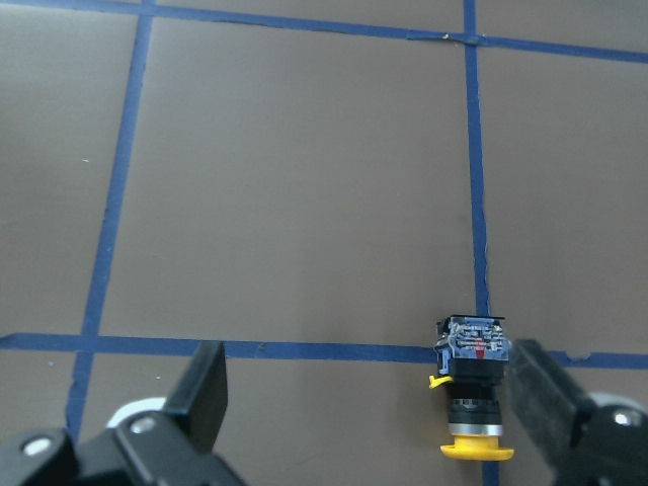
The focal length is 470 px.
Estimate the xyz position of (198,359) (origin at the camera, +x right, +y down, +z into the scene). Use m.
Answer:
(-0.038, 0.034, 0.135)

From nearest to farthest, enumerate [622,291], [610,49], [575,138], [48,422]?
[48,422] → [622,291] → [575,138] → [610,49]

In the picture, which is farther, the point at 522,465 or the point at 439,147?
the point at 439,147

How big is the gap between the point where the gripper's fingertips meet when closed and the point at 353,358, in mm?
114

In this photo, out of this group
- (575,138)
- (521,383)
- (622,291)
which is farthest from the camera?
(575,138)

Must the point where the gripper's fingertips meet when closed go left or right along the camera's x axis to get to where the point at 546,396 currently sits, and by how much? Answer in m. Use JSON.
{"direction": "right", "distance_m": 0.042}

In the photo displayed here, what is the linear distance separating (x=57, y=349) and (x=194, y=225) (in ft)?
0.331

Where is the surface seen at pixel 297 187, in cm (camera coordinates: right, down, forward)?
(-2.2, -3.4, 29.7)

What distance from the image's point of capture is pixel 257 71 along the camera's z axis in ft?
1.043

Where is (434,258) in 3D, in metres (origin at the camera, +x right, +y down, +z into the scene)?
(0.063, 0.010, 0.290)

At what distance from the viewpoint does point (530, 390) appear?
0.128 metres

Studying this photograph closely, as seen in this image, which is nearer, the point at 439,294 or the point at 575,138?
the point at 439,294

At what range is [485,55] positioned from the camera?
1.097 ft

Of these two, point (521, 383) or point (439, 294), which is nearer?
point (521, 383)

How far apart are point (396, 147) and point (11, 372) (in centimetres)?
25.9

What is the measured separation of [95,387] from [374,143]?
0.218m

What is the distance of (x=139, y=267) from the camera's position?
276 mm

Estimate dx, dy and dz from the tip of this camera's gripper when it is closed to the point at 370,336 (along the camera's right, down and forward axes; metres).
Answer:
(0.010, 0.016, 0.115)

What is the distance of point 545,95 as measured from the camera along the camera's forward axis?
329 millimetres

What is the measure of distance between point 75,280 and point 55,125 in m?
0.103

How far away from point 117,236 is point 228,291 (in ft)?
0.242

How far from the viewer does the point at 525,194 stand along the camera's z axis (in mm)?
307

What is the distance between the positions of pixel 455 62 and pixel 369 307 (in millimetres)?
184

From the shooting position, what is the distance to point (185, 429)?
0.356 ft

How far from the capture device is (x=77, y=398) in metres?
0.253

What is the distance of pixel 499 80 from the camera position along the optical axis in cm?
32.9

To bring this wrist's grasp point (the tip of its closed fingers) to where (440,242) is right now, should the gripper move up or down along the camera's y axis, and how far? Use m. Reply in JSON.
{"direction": "up", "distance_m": 0.038}
